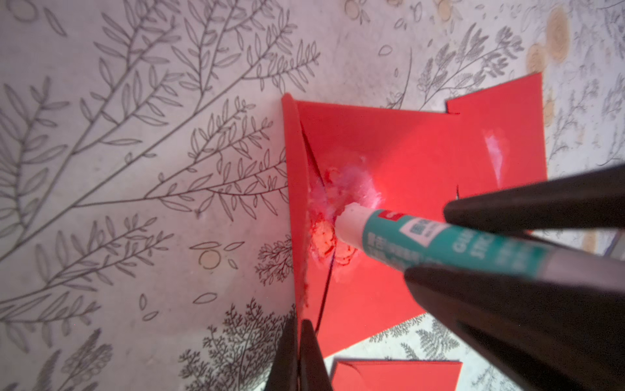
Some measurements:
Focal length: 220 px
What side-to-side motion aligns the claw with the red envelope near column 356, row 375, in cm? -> The lateral shift required before the jaws line up with the red envelope near column 356, row 375 is 2.6 cm to the right.
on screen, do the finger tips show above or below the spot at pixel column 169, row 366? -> The finger tips appear above the spot at pixel column 169, row 366 in the image.
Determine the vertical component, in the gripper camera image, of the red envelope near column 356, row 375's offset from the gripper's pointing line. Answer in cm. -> The up/down offset of the red envelope near column 356, row 375 from the tool axis, in the gripper's frame, is 3.4 cm down.
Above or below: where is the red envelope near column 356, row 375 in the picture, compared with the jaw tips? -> In the picture, the red envelope near column 356, row 375 is below the jaw tips.
